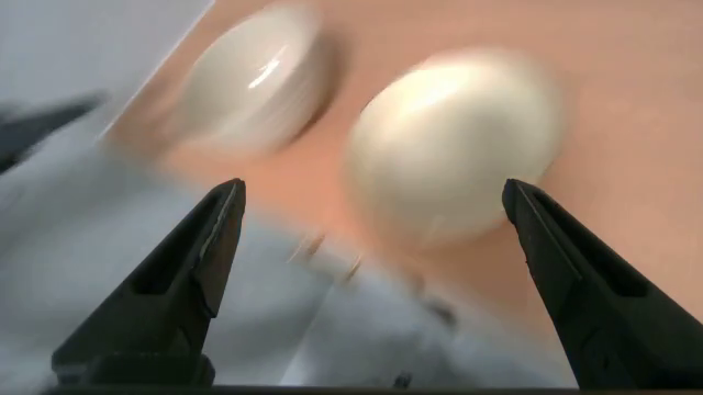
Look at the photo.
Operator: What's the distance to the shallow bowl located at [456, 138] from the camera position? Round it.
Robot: ~25 cm
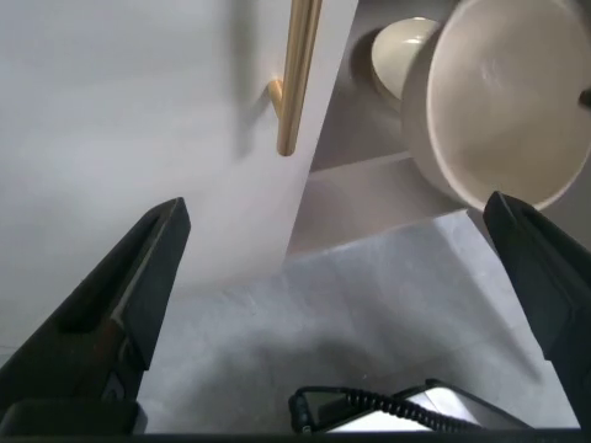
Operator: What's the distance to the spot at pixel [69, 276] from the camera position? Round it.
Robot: ~37 cm
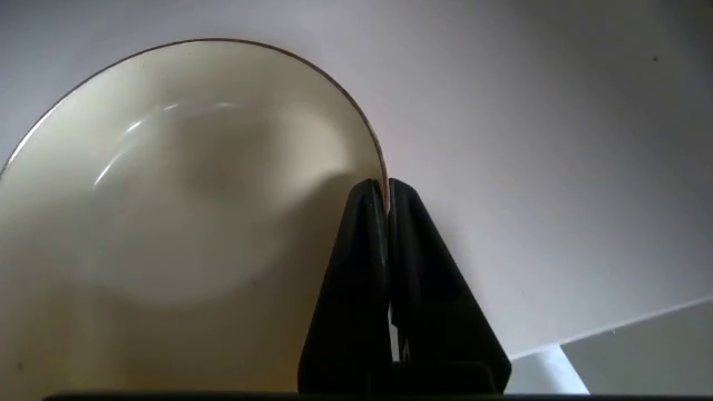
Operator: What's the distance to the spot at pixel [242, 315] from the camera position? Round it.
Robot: ~14 cm
